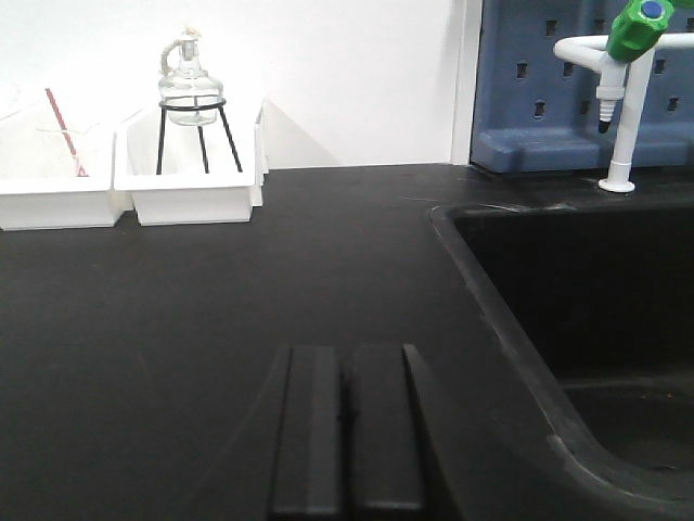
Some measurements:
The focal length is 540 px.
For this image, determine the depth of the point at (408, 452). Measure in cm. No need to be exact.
around 8 centimetres
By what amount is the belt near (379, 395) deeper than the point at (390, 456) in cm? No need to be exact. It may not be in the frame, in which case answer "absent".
absent
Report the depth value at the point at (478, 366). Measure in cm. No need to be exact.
around 41 centimetres
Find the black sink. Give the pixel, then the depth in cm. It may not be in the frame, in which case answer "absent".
(586, 315), 73 centimetres
